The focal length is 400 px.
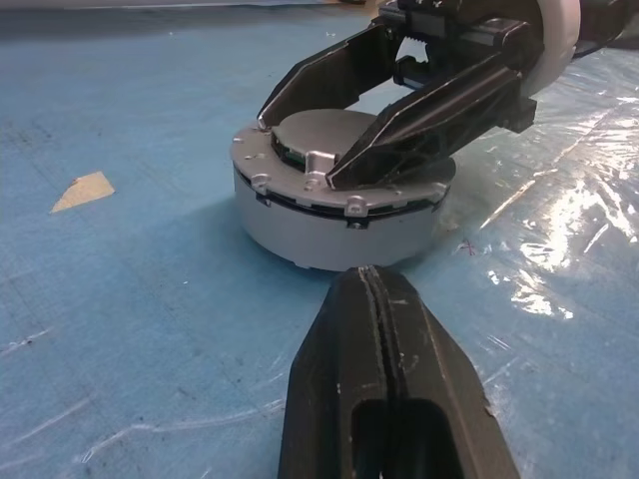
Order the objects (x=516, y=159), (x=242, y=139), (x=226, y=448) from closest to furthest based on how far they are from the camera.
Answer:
(x=226, y=448) < (x=242, y=139) < (x=516, y=159)

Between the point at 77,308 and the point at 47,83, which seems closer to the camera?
the point at 77,308

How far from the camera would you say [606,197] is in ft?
0.82

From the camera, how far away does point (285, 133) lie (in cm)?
15.2

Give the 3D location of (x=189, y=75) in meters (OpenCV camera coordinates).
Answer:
(-0.119, -0.151, 0.350)

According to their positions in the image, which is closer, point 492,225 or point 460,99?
point 460,99

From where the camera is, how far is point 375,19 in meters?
0.18

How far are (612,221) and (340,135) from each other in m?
0.18

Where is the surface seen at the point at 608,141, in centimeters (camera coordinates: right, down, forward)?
(24.3, -8.7, 33.2)

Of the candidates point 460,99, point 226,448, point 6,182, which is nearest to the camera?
point 226,448

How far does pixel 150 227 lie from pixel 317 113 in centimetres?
9.0

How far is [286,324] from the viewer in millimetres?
143

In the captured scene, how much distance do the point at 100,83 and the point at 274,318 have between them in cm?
28.2

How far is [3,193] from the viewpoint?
186 mm

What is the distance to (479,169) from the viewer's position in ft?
0.86

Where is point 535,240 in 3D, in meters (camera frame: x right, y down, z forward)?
(0.111, -0.001, 0.205)

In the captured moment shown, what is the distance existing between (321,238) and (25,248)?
0.401ft

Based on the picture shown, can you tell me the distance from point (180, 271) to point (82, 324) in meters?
0.04

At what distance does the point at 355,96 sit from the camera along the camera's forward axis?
0.18m

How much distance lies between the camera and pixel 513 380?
0.14m

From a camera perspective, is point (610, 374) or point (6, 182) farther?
point (6, 182)

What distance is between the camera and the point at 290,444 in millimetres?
56

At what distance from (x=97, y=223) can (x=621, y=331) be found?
9.04 inches
